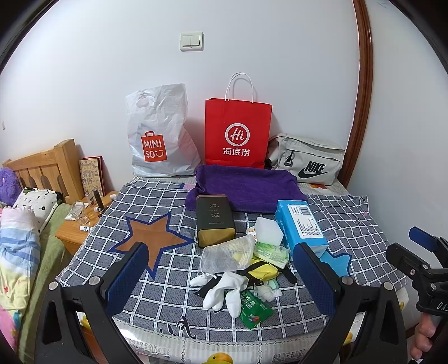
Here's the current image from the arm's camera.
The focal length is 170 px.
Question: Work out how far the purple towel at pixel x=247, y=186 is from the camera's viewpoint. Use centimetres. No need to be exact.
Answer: 58

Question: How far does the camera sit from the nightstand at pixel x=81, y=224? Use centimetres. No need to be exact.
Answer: 58

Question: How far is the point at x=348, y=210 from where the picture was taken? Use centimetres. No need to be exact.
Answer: 50

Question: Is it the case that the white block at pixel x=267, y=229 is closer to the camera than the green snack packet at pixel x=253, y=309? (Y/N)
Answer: N

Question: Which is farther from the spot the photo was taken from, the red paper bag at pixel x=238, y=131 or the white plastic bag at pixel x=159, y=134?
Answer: red paper bag

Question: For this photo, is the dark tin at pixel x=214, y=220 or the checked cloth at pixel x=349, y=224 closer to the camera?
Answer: dark tin

